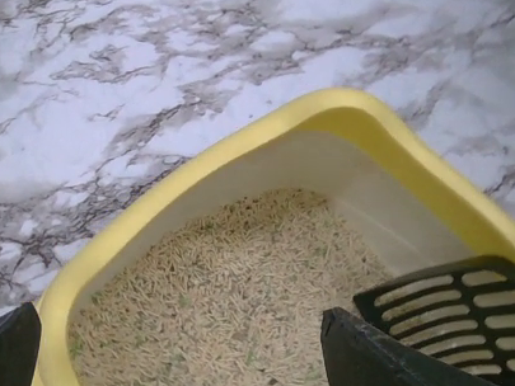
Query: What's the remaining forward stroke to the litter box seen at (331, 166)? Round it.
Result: 0.19 metres.
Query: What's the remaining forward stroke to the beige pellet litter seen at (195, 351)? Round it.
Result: 0.10 metres.
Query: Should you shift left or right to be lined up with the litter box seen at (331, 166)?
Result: Right.
